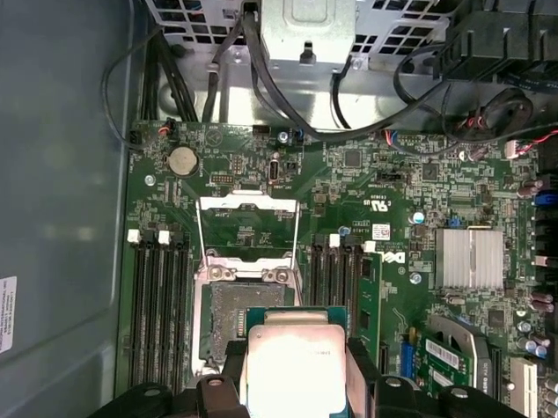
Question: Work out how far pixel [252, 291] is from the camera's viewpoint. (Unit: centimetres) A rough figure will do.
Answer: 24 cm.

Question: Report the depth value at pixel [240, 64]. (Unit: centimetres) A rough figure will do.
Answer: 27 cm.

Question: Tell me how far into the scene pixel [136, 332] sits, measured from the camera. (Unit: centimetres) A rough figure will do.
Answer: 24 cm.

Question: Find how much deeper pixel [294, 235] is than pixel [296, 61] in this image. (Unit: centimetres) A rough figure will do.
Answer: 7 cm.

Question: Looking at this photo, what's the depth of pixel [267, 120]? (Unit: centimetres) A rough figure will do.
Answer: 27 cm.

